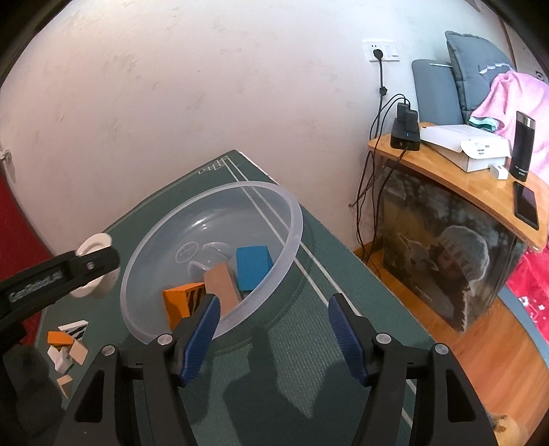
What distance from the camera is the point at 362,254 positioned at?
2.938 feet

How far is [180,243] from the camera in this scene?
0.882 feet

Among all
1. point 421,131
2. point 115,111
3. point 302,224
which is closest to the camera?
point 302,224

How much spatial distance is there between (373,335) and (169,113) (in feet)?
1.950

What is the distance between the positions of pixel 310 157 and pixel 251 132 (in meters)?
0.196

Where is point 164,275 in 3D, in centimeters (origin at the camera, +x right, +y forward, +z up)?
(-13.8, 23.3, -6.3)

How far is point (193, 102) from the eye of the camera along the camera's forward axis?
0.456 metres

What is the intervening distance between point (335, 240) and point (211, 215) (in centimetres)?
17.5

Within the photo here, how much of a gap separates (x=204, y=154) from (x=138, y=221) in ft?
0.810

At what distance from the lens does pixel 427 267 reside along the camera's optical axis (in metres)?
0.587

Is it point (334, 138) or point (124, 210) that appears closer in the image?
point (124, 210)

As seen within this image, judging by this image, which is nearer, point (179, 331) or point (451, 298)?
point (179, 331)

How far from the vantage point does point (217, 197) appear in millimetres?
289

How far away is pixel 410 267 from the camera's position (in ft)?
2.227

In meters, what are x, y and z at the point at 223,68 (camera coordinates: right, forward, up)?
(-0.133, 0.433, 0.405)

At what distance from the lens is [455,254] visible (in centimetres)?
44.8

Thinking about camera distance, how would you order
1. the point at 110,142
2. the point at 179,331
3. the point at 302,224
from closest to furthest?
the point at 179,331, the point at 302,224, the point at 110,142

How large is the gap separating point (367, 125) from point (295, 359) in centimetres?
72.8

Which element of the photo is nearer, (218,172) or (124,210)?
(218,172)

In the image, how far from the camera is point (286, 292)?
0.556 feet

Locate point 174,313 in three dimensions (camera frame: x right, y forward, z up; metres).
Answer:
(-0.089, 0.160, -0.078)

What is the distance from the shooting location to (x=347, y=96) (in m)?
0.558

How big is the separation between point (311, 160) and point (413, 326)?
0.588m
